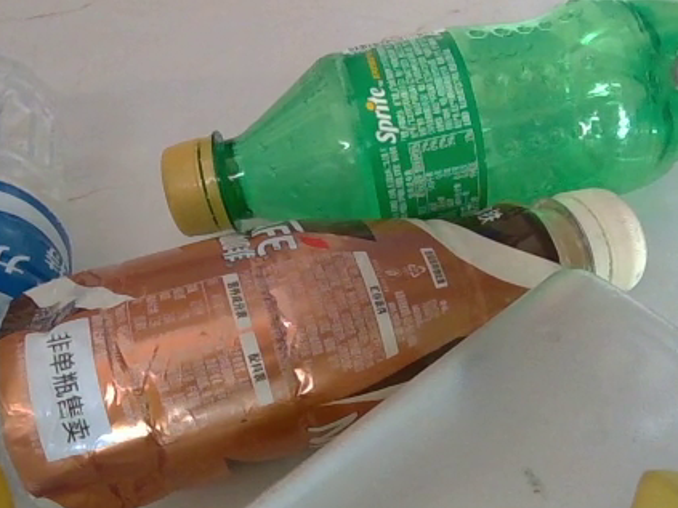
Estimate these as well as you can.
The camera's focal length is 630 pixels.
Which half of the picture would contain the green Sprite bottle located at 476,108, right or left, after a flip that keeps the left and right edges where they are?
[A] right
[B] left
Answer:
[A] right
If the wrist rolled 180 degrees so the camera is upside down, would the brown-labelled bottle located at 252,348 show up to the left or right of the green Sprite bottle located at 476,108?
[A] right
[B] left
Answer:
[A] right
